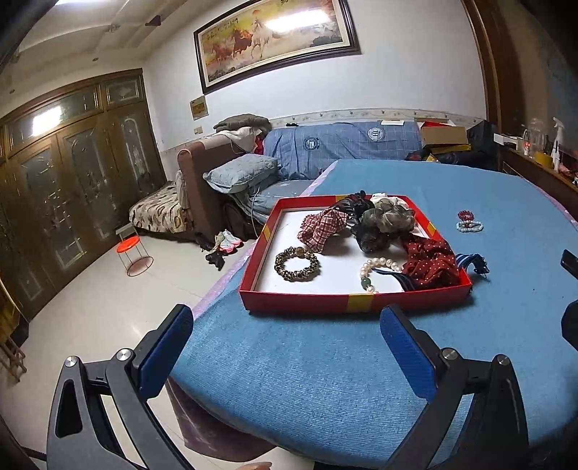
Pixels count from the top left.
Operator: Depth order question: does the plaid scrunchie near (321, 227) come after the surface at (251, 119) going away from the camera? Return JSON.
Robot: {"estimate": false}
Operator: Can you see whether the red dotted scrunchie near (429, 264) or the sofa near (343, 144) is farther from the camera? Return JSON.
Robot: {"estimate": "sofa"}
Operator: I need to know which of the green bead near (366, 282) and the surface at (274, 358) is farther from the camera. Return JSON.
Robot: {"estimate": "green bead near (366, 282)"}
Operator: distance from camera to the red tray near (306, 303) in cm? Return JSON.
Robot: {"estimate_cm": 21.8}
